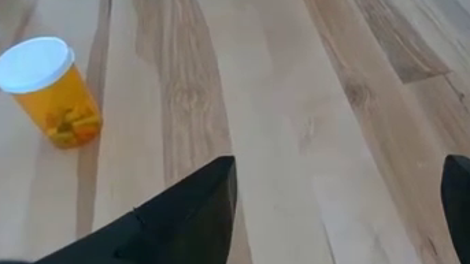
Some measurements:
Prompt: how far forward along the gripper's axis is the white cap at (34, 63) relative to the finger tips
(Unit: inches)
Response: It's 6.6 in.

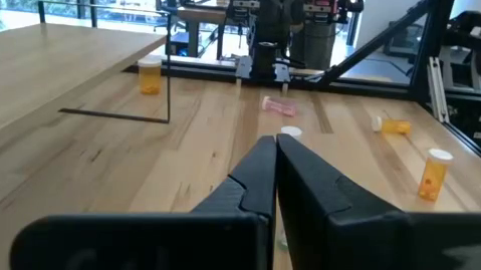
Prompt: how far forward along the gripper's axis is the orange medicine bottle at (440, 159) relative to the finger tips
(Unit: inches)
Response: It's 9.3 in.

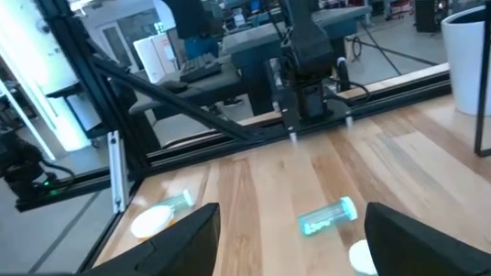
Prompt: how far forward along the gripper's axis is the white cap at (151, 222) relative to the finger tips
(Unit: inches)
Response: It's 7.2 in.

